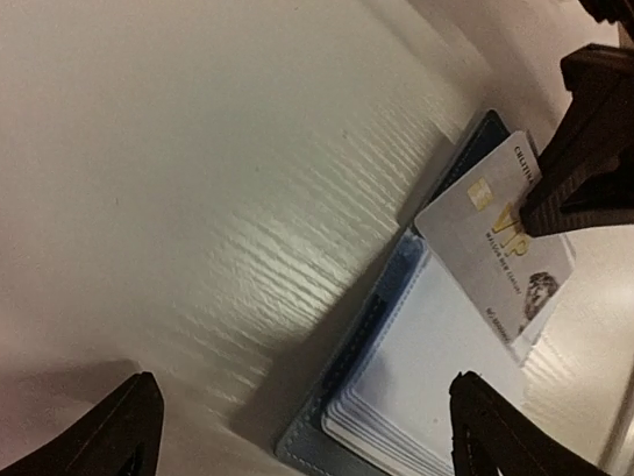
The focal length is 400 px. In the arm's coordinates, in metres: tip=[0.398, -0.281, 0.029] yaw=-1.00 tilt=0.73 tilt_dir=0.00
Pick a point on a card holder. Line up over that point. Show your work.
Card holder: at (304, 447)
Where the gripper would land: (272, 378)
Gap right in the image ~ 0.011 m
Gap up in the image ~ -0.027 m
Image right, in the arm's axes = (cos(yaw), sin(yaw)) = (cos(-1.00), sin(-1.00)) = (0.540, -0.841)
Image up, in the arm's axes = (-sin(yaw), cos(yaw)) = (0.841, 0.540)
Move = gap right * image right + gap up * image up = 0.011 * (0.540, -0.841) + (-0.027) * (0.841, 0.540) = (-0.017, -0.024) m
Goal = tip + move = (0.398, -0.281) + (-0.017, -0.024) = (0.381, -0.305) m
Length of the move = sqrt((-0.017)**2 + (-0.024)**2) = 0.029 m
Lined up already (within 0.02 m)? 0.029 >= 0.02, so no
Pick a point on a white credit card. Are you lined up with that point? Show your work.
White credit card: at (510, 272)
Where the gripper would land: (272, 378)
Gap right in the image ~ 0.097 m
Gap up in the image ~ 0.029 m
Image right, in the arm's axes = (cos(yaw), sin(yaw)) = (cos(-1.00), sin(-1.00)) = (0.540, -0.841)
Image up, in the arm's axes = (-sin(yaw), cos(yaw)) = (0.841, 0.540)
Move = gap right * image right + gap up * image up = 0.097 * (0.540, -0.841) + 0.029 * (0.841, 0.540) = (0.077, -0.066) m
Goal = tip + move = (0.398, -0.281) + (0.077, -0.066) = (0.475, -0.347) m
Length of the move = sqrt(0.077**2 + (-0.066)**2) = 0.101 m
Lined up (within 0.02 m)? 0.101 >= 0.02, so no
